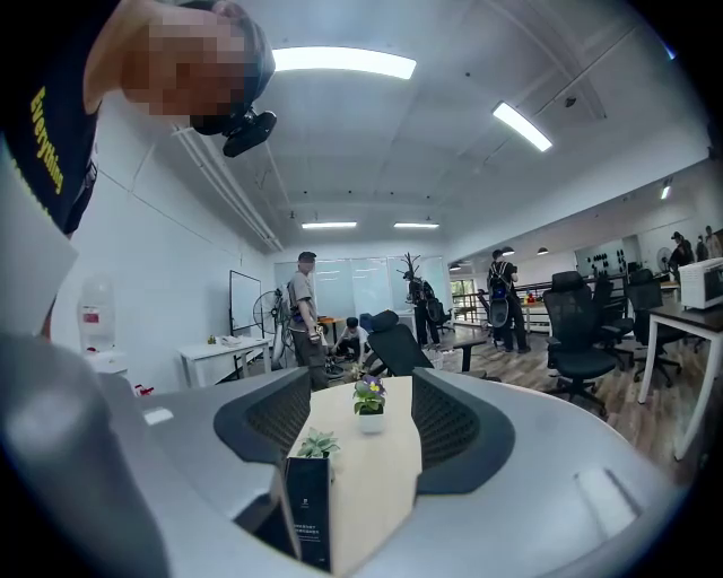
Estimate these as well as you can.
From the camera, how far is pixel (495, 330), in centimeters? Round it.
274
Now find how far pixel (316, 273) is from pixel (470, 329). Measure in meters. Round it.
4.59
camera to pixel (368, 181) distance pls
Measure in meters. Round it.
3.44
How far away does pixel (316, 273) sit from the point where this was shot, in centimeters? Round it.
457
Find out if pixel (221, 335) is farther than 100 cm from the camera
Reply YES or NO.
YES
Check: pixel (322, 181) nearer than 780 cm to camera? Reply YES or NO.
YES
